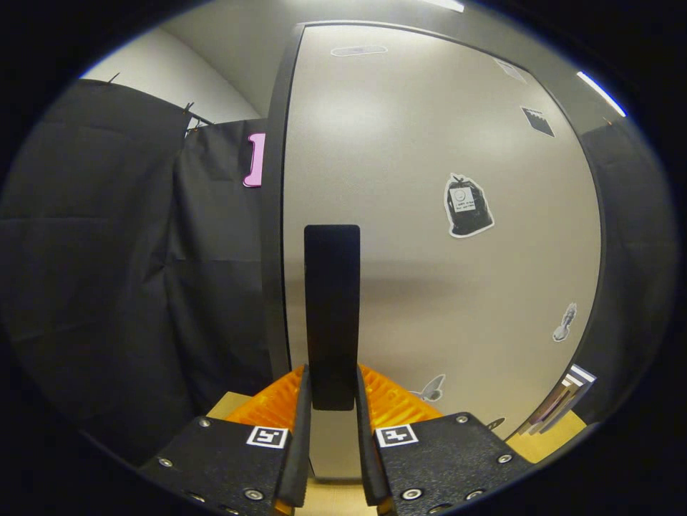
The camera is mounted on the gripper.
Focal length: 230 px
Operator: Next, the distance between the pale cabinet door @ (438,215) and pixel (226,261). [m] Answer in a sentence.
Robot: It comes to 0.810m.
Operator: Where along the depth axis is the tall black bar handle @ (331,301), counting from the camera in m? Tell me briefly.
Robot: About 0.115m from the camera.
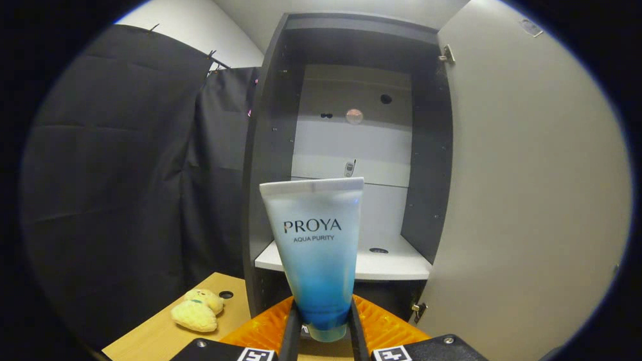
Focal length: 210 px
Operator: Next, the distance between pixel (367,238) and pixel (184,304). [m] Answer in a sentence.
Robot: It comes to 0.569m.
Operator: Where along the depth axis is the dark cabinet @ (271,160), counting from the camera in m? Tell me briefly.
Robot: About 0.417m from the camera.
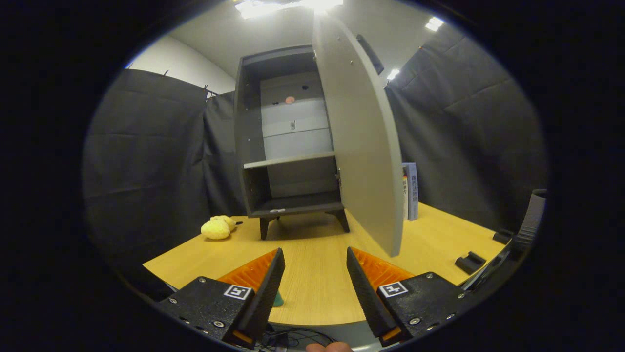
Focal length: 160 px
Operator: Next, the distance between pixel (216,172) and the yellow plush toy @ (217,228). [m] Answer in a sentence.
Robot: It comes to 0.646m.
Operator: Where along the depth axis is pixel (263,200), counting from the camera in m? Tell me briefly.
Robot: About 0.675m from the camera.
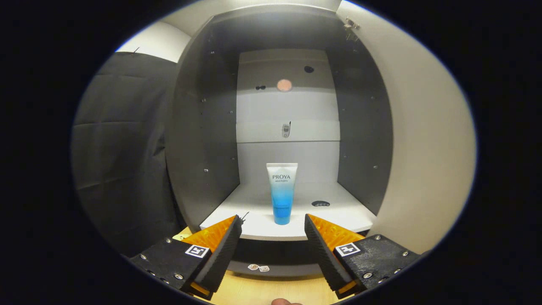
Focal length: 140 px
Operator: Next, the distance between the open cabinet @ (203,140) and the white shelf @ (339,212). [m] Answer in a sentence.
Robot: It comes to 0.335m.
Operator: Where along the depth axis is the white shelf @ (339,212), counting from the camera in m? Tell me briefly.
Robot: About 0.250m from the camera.
